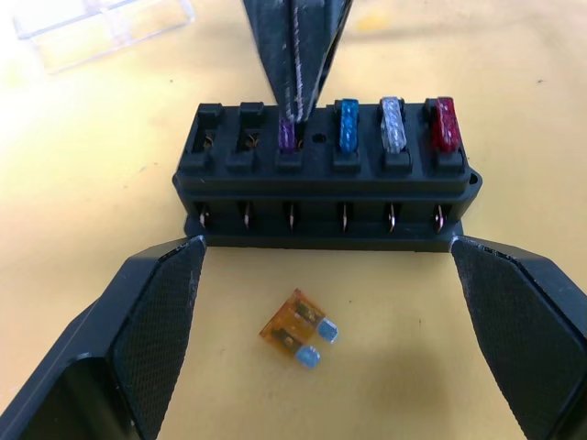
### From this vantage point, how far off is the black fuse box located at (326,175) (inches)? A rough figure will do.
Depth: 4 inches.

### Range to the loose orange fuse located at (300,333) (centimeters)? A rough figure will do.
Around 11 centimeters.

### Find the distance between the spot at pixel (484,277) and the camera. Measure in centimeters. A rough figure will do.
Maybe 8 centimeters.

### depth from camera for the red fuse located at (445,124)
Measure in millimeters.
Roughly 107 millimeters.

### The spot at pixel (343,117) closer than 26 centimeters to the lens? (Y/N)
Y

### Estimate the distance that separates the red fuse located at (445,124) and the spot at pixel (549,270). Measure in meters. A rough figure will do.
Looks like 0.05 meters.

